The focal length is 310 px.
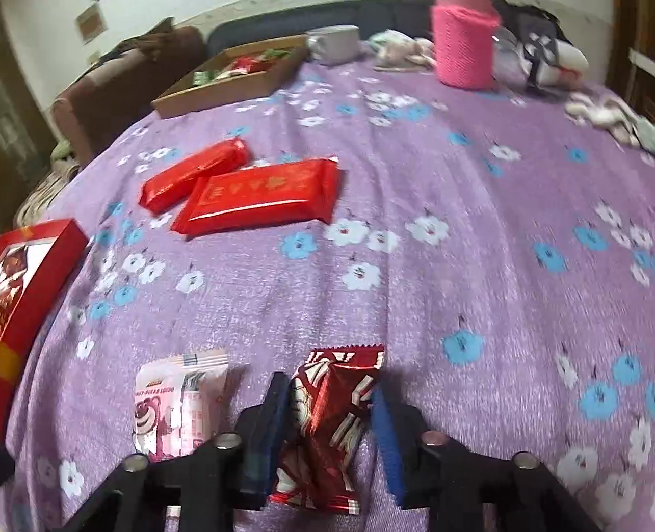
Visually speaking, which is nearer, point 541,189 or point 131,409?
point 131,409

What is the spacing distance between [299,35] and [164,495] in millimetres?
707

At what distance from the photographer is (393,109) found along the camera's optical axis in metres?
0.277

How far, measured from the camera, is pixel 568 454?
82 mm

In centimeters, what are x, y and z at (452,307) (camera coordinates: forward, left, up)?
(13.9, -5.9, -1.8)

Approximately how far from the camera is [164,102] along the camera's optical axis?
0.385 m

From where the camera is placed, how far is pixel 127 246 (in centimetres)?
21.2

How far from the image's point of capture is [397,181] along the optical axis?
206 mm

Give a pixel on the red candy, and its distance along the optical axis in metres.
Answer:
[330,424], 0.098 metres

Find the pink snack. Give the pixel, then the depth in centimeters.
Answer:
(180, 408), 10.5 centimeters

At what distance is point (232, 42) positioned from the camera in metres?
1.242

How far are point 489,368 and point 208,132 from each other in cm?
35.6

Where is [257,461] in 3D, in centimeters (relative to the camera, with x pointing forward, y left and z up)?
(6.7, 1.8, -4.9)

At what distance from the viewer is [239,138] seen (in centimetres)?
29.2

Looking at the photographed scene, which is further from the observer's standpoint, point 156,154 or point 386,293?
point 156,154

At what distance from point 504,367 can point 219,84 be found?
448 mm

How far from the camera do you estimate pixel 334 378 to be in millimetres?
103

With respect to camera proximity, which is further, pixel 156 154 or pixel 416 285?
pixel 156 154
